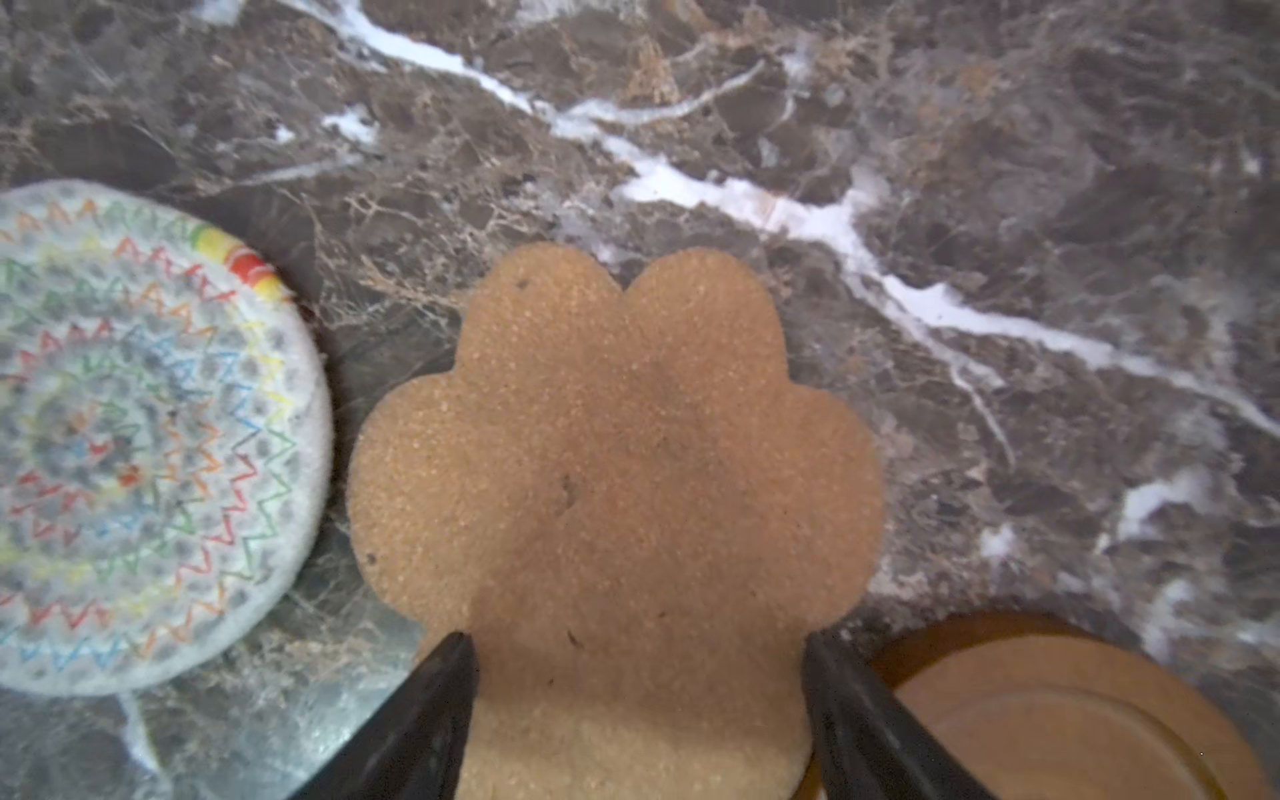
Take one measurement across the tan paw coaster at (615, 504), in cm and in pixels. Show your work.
Physical size ≈ 11.8 cm
Edges: (352, 522), (881, 522)
Apparent size = 881 - 352 = 529 px
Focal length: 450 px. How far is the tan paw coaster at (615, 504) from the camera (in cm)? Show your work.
Depth = focal length * physical size / apparent size = 450 * 11.8 / 529 = 10.0 cm
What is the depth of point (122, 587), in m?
0.098
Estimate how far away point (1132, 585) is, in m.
0.106
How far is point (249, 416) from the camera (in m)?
0.099
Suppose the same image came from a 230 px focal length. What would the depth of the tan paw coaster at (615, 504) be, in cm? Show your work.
Depth = focal length * physical size / apparent size = 230 * 11.8 / 529 = 5.1 cm
